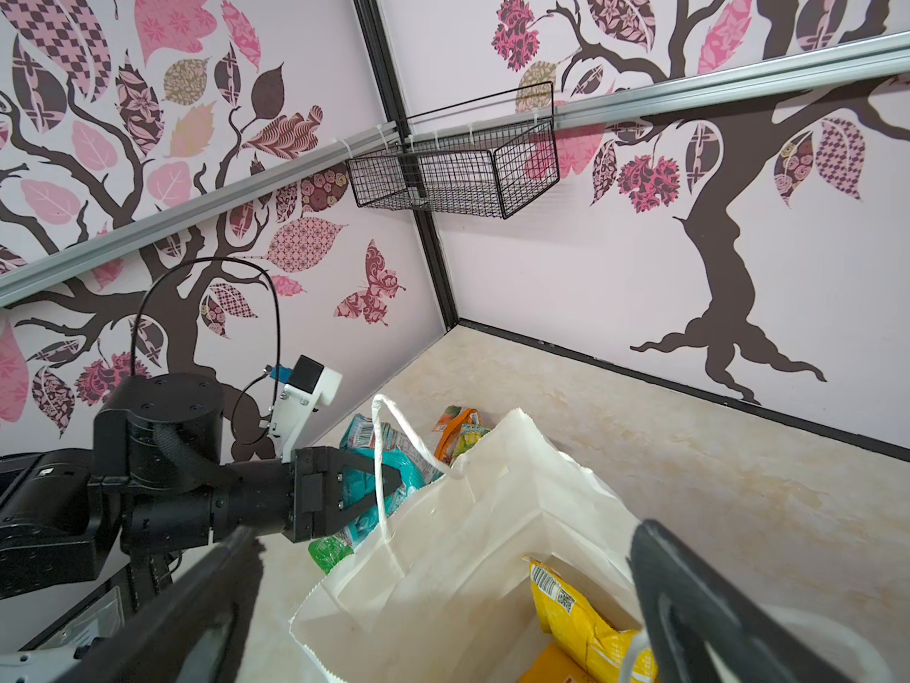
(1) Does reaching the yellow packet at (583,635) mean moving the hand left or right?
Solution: Right
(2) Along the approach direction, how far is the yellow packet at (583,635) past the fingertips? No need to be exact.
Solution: Around 117 mm
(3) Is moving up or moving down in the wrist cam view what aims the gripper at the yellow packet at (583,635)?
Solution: Down
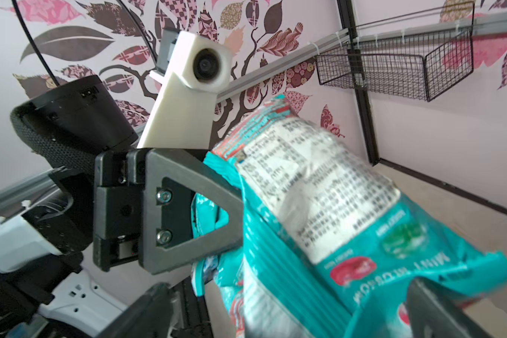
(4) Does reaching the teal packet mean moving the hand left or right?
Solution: Right
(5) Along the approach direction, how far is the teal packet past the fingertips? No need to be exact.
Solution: Around 6 mm
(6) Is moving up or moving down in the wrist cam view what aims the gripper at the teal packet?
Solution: Up
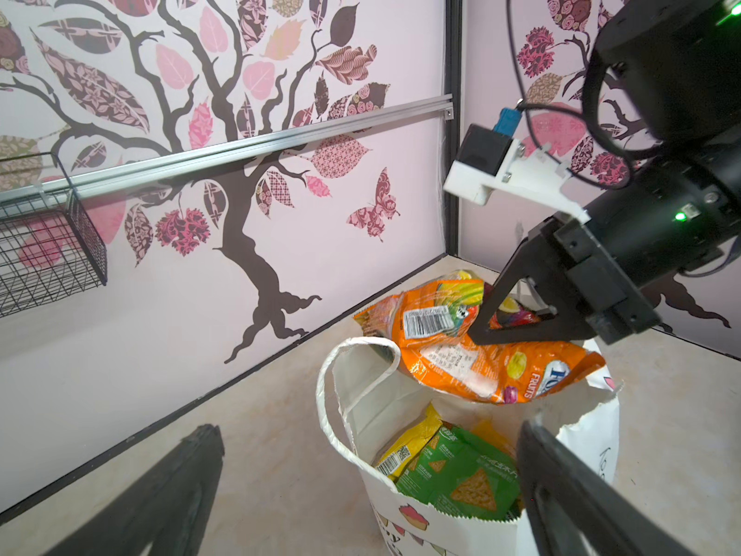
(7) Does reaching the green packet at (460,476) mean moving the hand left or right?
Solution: Right
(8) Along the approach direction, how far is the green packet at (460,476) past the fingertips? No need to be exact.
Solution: Around 138 mm
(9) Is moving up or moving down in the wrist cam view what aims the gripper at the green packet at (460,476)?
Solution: Down
